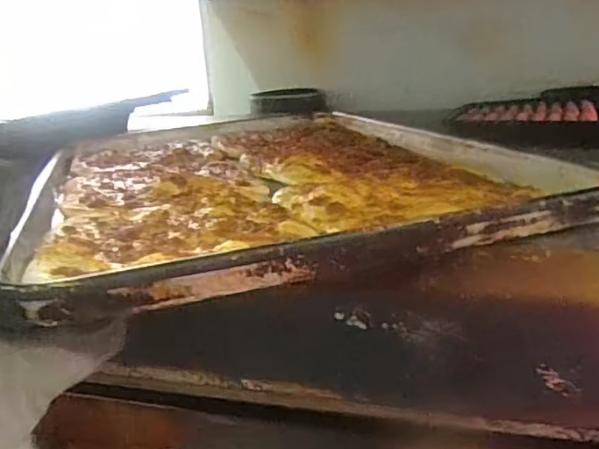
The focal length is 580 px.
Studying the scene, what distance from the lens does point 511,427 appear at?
406mm

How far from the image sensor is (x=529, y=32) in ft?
3.919

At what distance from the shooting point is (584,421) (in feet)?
1.284

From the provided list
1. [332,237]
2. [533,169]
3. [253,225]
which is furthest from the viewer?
[533,169]

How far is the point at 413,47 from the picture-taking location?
129.2 centimetres

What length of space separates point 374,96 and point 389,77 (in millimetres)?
56

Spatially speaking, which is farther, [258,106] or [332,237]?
[258,106]

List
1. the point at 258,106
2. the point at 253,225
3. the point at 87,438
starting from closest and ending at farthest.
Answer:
the point at 253,225
the point at 87,438
the point at 258,106

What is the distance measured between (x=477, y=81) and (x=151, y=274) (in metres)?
1.148

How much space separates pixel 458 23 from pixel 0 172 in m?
1.113

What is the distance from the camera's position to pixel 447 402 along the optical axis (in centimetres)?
41.5

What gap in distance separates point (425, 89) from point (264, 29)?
15.37 inches

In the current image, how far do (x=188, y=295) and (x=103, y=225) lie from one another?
0.154 m

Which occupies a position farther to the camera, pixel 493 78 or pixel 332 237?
pixel 493 78

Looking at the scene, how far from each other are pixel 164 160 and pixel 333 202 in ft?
1.041

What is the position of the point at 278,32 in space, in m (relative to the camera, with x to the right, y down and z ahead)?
(-0.047, -0.427, 1.288)

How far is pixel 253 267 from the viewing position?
31.7cm

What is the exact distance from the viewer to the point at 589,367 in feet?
1.262

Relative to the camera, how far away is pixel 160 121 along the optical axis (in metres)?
1.315

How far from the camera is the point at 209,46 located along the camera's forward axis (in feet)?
4.345

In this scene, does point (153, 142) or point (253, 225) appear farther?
point (153, 142)

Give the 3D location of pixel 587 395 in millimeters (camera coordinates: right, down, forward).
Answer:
(192, 114, 388)

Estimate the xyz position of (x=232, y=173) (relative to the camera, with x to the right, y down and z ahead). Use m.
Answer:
(-0.069, -0.053, 0.598)
